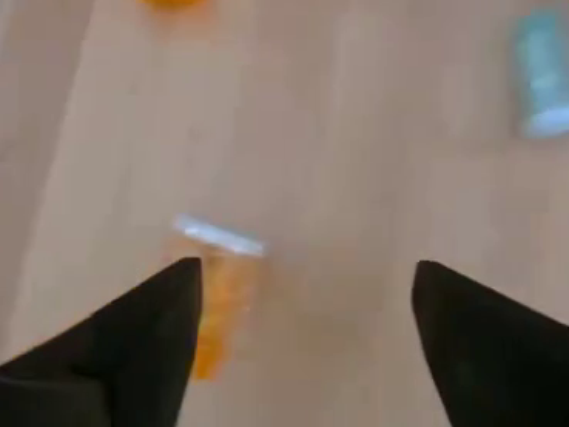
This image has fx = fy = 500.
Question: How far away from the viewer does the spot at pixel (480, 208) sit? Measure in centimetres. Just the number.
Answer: 26.0

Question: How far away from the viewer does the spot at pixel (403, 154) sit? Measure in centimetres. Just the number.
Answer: 26.3

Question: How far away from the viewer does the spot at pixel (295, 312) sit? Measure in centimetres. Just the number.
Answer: 25.3

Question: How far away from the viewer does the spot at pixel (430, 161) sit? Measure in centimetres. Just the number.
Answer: 26.3

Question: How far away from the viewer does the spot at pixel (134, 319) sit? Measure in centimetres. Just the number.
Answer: 7.5

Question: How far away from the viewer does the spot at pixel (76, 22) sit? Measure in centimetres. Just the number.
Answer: 27.3

